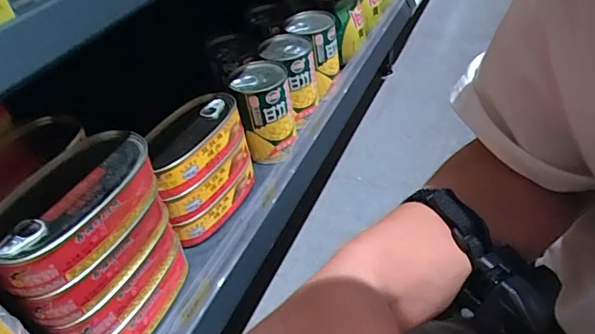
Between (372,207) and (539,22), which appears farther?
(372,207)

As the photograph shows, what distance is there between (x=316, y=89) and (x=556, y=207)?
0.387 metres

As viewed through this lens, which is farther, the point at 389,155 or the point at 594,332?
the point at 389,155

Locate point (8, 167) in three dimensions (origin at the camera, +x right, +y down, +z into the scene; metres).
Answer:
(-0.245, 0.001, 0.392)

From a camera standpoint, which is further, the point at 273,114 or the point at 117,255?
the point at 273,114

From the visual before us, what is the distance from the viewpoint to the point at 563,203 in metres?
0.317

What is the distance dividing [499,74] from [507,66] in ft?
0.037

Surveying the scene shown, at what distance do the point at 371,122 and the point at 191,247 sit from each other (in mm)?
558

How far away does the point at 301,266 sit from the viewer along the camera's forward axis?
69.3 cm

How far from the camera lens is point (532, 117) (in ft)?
0.933

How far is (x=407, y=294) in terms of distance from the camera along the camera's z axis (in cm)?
24.8

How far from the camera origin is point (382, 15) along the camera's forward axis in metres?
0.845

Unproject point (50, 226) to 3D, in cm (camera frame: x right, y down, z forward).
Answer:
(-17.2, 4.2, 32.1)

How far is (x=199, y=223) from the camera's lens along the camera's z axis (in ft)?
1.646

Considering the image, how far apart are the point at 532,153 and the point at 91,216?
304 mm

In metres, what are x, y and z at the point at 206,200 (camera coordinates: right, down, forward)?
(-0.097, 0.036, 0.496)

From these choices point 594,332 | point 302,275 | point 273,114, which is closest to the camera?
point 594,332

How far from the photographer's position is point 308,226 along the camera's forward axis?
753 mm

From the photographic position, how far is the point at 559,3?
222mm

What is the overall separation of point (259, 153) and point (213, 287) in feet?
0.649

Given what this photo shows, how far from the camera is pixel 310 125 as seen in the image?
0.638 metres

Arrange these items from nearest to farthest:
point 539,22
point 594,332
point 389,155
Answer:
point 539,22
point 594,332
point 389,155

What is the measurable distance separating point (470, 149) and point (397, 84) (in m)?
0.773
